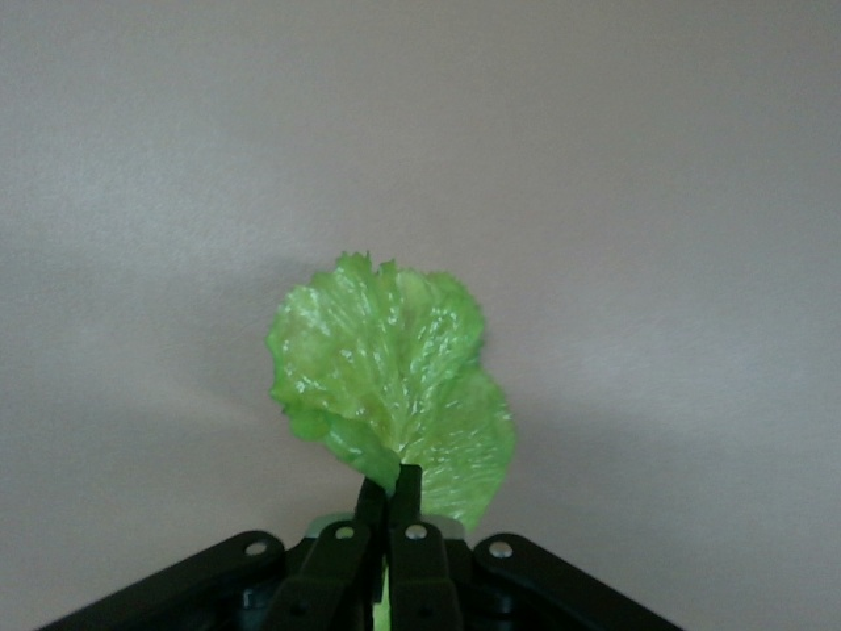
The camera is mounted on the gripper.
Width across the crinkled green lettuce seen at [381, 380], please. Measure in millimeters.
Maybe 66 millimeters.

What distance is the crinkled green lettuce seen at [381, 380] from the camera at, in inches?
Estimated at 6.0 inches.

